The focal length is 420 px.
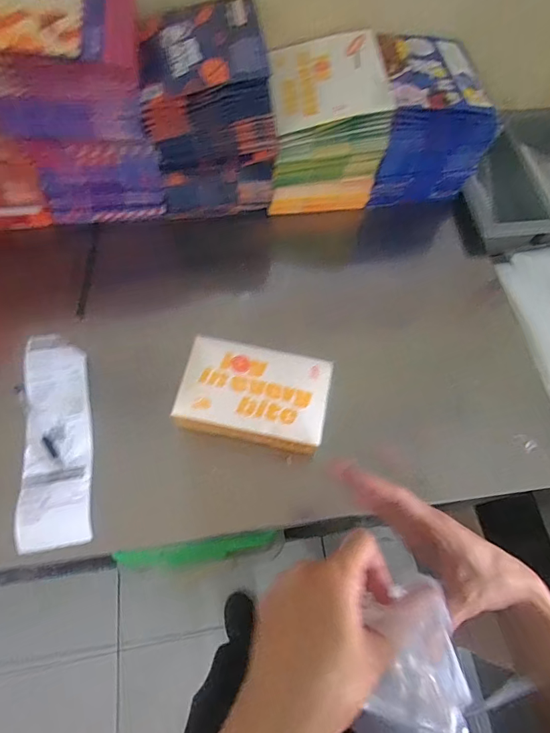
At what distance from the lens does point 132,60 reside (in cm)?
47.0

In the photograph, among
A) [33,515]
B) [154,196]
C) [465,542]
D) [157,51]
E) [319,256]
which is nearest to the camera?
[465,542]

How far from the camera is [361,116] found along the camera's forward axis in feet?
1.846

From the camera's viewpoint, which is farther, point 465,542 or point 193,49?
point 193,49

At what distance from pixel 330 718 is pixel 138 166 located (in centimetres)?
63.1

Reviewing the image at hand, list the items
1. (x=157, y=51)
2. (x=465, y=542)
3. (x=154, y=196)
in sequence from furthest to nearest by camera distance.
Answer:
(x=154, y=196), (x=157, y=51), (x=465, y=542)

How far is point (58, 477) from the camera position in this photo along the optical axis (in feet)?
1.655

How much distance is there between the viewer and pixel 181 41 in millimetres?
542

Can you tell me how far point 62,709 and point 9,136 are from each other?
4.512ft

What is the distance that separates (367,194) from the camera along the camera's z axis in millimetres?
688

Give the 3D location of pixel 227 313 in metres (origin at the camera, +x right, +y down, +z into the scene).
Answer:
(-0.072, -0.081, 0.648)

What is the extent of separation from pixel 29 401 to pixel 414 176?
2.135 feet

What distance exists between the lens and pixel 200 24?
548mm

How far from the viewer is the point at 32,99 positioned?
1.585ft

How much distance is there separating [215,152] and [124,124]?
0.123 metres

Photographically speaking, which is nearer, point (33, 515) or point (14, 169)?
point (33, 515)

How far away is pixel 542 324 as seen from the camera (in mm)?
670

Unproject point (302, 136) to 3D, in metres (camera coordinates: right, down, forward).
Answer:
(0.038, -0.318, 0.584)

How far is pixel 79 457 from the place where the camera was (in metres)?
0.518

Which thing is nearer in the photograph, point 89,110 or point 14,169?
point 89,110

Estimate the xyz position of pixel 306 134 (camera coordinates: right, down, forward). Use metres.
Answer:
(0.044, -0.319, 0.581)

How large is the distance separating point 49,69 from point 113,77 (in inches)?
2.54

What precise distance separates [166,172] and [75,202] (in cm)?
14.6
